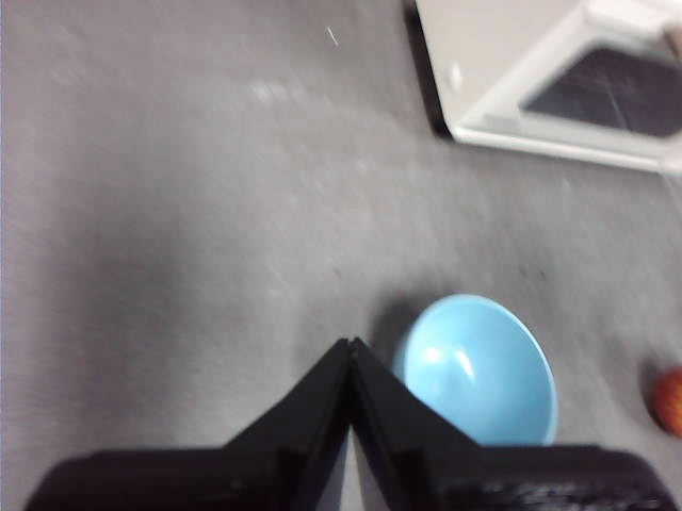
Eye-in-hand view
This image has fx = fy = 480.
Of the two, the spot at pixel [292, 182] and the spot at pixel [612, 192], which is closest to the camera?
the spot at pixel [292, 182]
Which has the larger distance to the camera, the spot at pixel [43, 342] or the spot at pixel [306, 369]?
the spot at pixel [306, 369]
I'd like the distance from the camera to the spot at pixel [39, 212]. In millimeters, please.
300 millimeters
Which has the lower depth value, the spot at pixel [613, 377] or the spot at pixel [137, 148]?
the spot at pixel [137, 148]
